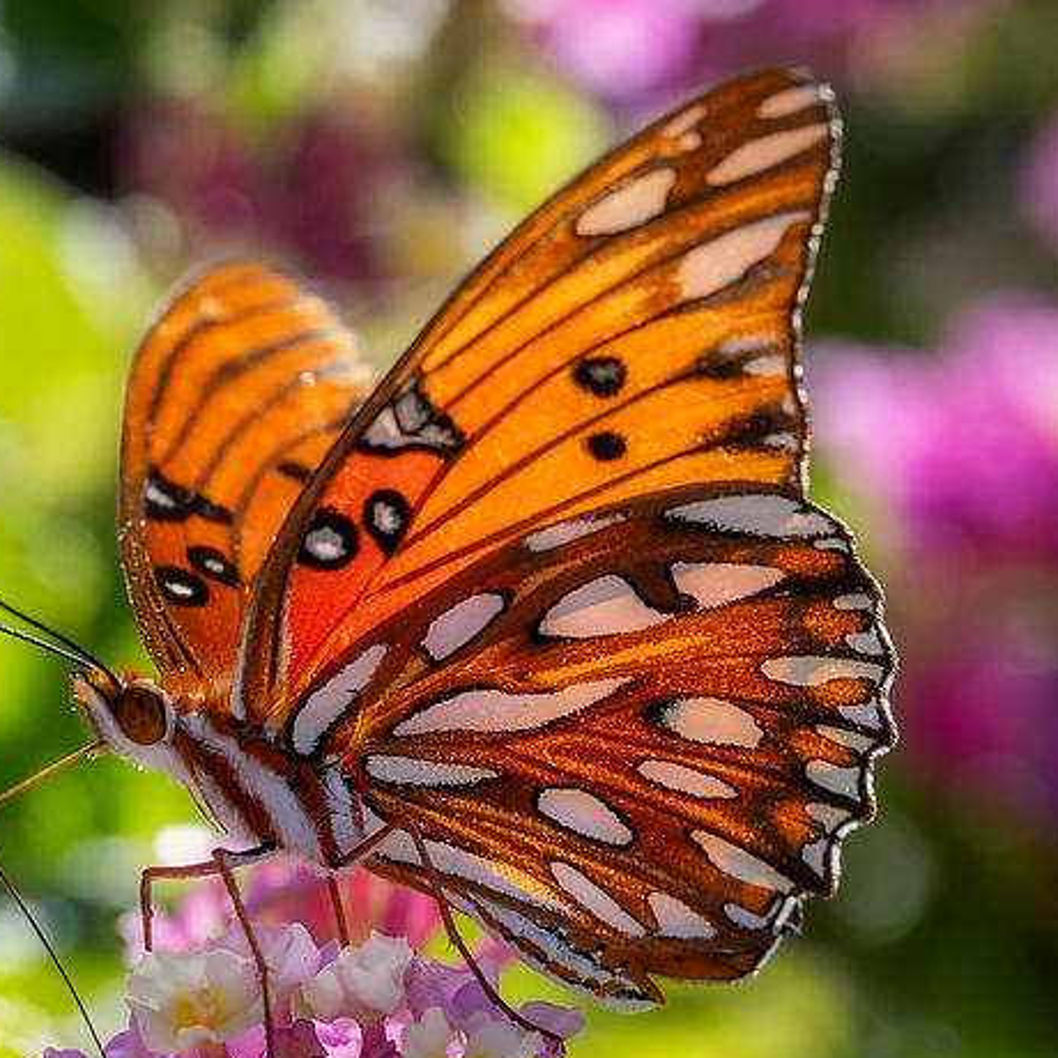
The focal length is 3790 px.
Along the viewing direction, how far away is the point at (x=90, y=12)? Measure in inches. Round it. 11 inches
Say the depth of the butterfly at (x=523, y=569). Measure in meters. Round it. 0.20 meters
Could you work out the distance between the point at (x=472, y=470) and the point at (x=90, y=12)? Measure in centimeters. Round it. 11 centimeters
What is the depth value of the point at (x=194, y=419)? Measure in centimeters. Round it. 20 centimeters
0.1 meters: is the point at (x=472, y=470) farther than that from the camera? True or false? True
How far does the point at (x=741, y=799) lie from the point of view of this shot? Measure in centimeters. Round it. 20 centimeters
